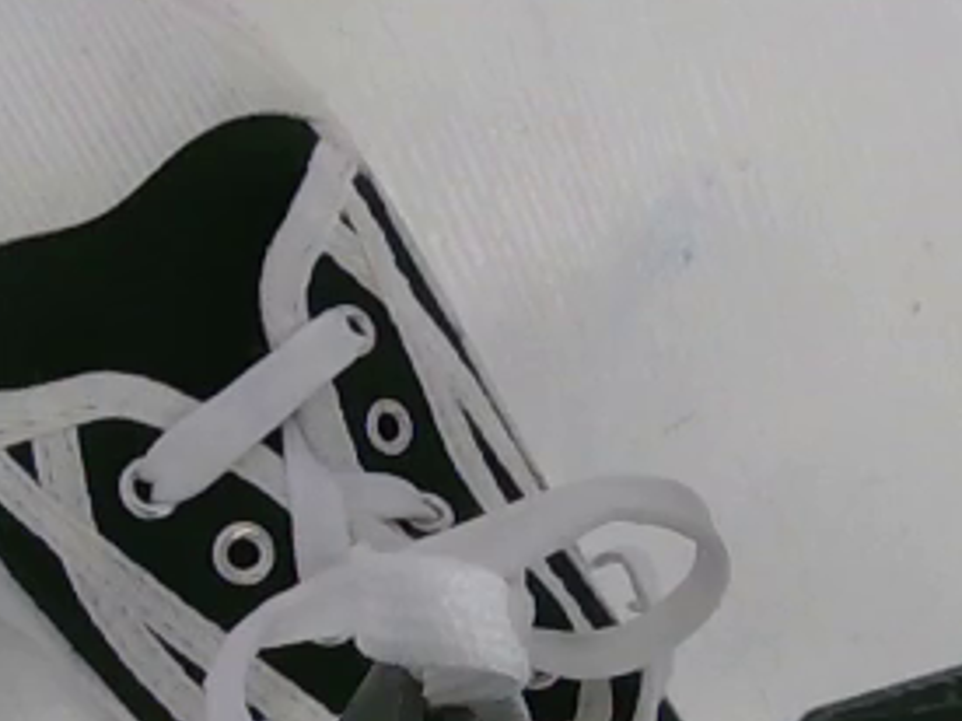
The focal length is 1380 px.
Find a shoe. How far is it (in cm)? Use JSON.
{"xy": [85, 281], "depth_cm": 19.3}
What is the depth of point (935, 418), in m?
0.353
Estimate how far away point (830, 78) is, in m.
0.327
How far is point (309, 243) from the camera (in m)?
0.208
